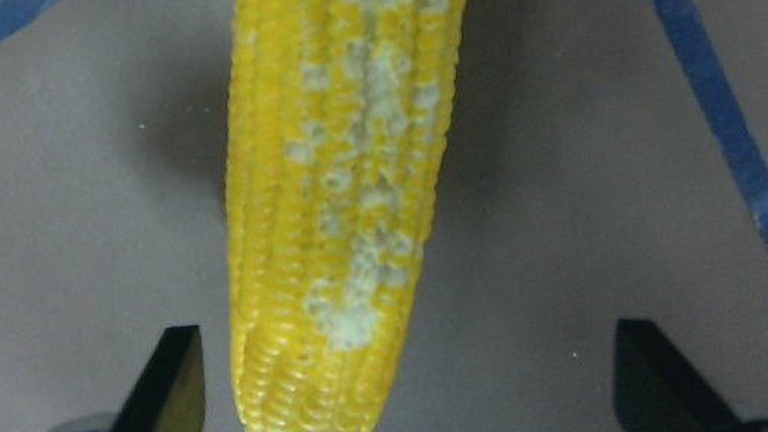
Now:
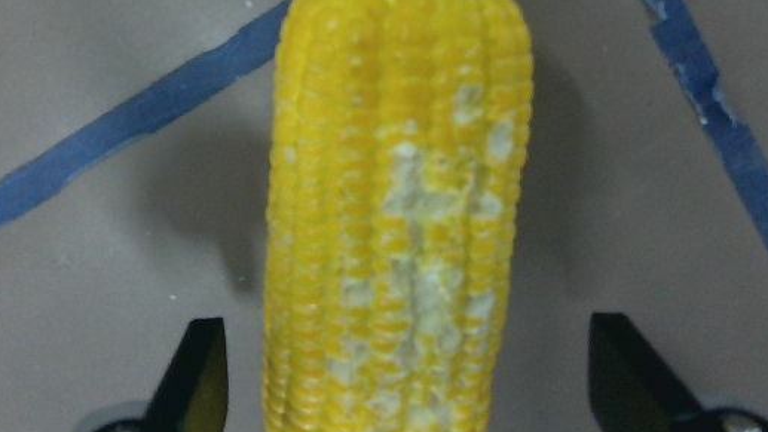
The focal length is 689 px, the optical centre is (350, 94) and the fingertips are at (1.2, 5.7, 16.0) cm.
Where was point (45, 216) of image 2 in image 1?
[19, 44]
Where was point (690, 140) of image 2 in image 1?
out of view
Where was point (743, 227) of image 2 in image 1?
[671, 69]
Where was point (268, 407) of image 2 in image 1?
[231, 205]
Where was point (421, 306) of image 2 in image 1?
[372, 92]
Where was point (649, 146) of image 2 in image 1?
out of view
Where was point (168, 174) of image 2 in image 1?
[138, 6]
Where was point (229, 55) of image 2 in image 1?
out of view
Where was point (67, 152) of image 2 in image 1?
out of view
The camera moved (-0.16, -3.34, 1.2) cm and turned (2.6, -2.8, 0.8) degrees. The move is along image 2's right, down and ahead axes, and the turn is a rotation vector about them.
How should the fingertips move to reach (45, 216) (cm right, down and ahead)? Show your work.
In image 1: (19, 44)
Lens distortion: small
Without the rotation = (19, 44) rotated by (-2.6, 2.8, -0.8) degrees = (60, 80)
Shift in y = 80 - 216 = -136 px
Pixels from centre = 80 - 94 = -14 px
Depth = (focal length × move down - pixels from centre × move ahead) / shift = (689 × (-3.34) - (-14) × 1.2) / (-136) = (-2301.26 - (-16.8)) / (-136) = -2284.46 / (-136) = 16.8 cm
Right of the camera = (x - centre x) × depth / focal length = (45 - 350) × 16.8 / 689 = -7.4 cm
Down from the camera = (y - centre y) × depth / focal length = (216 - 94) × 16.8 / 689 = 3.0 cm
From the fingertips = (right, down, depth) - fingertips = (-7.4, 3.0, 16.8) - (1.2, 5.7, 16.0) = (-8.6, -2.7, 0.8) cm
Between the fingers? no
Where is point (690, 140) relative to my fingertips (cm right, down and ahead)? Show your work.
In image 1: out of view, so can't triangulate
Estimated depth ≈ 17.0 cm
Right of the camera = (x - centre x) × depth / focal length = (690 - 350) × 17.0 / 689 = 8.4 cm
Down from the camera = (y - centre y) × depth / focal length = (140 - 94) × 17.0 / 689 = 1.1 cm
From the fingertips = (right, down, depth) - fingertips = (8.4, 1.1, 17.0) - (1.2, 5.7, 16.0) = (7.2, -4.6, 1.0) cm
Between the fingers? no
